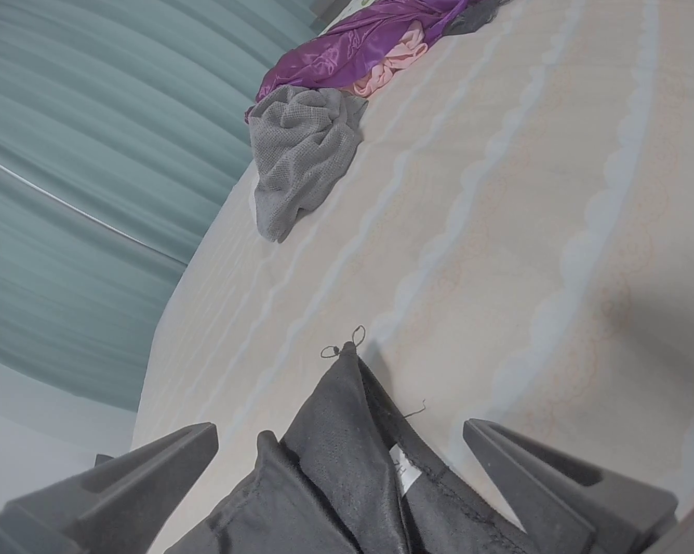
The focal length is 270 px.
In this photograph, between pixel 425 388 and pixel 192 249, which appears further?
pixel 192 249

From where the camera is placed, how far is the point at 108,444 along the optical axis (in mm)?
1419

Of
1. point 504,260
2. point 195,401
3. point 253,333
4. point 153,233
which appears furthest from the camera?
point 153,233

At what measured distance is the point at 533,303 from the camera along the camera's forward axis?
0.10 meters

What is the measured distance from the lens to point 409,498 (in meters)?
0.09

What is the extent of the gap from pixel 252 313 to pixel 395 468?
0.25 meters

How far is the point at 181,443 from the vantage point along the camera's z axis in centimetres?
6.3

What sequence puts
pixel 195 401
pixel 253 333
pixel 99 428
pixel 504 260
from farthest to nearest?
pixel 99 428, pixel 195 401, pixel 253 333, pixel 504 260

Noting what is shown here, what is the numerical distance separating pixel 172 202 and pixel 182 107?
50.5 cm

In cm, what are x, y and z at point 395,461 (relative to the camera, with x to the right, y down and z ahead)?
(2.3, 8.4, 10.7)

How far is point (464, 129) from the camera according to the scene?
18.2 cm

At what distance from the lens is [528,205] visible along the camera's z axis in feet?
0.40

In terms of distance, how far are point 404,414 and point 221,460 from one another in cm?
22.1

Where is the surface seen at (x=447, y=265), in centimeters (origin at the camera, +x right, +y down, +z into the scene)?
(5.6, -0.7, 14.5)

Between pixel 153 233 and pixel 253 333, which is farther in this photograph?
pixel 153 233

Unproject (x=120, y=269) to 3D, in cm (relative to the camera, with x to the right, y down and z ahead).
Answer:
(-136.7, -6.5, 131.2)

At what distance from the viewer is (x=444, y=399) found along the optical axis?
0.373 feet

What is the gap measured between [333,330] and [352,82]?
0.37 metres

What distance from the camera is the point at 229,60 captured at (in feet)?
3.55

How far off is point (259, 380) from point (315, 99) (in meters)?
0.32

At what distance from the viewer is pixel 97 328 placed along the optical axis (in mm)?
1396

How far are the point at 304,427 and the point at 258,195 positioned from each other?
0.963 ft

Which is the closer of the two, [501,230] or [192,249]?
[501,230]
